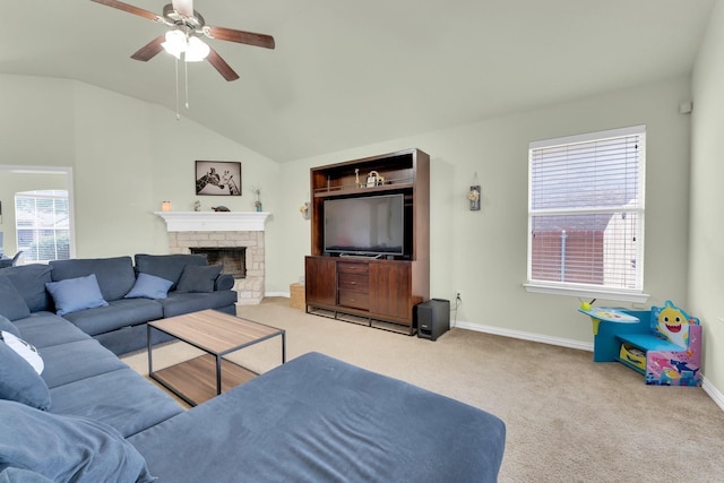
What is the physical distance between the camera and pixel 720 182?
218 centimetres

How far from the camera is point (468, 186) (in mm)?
3789

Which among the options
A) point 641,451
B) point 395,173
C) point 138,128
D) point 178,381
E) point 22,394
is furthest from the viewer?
point 138,128

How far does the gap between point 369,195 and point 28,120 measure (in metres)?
4.94

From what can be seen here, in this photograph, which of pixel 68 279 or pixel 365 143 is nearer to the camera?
pixel 68 279

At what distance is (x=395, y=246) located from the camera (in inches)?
155

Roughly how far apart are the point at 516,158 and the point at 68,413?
4000 mm

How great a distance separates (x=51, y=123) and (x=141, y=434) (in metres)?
5.56

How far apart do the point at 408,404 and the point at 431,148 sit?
334 cm

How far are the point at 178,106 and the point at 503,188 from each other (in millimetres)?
4998

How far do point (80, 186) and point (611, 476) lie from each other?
6.62 meters

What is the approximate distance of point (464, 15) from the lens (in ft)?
8.46

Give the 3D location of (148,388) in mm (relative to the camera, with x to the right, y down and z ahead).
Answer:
(-1076, 742, 1594)

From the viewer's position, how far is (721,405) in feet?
6.94

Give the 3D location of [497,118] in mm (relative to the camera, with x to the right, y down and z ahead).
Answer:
(1528, -1394, 3570)

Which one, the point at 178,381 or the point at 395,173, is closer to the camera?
the point at 178,381

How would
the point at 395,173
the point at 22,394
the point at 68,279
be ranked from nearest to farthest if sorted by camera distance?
1. the point at 22,394
2. the point at 68,279
3. the point at 395,173

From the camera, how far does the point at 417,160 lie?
3.75 meters

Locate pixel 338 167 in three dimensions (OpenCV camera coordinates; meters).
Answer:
(-0.33, -1.05, 4.50)

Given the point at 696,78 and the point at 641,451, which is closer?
the point at 641,451

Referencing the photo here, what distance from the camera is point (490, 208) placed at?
144 inches

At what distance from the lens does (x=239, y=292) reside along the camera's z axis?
17.1ft

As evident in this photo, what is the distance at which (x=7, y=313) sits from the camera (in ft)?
8.64
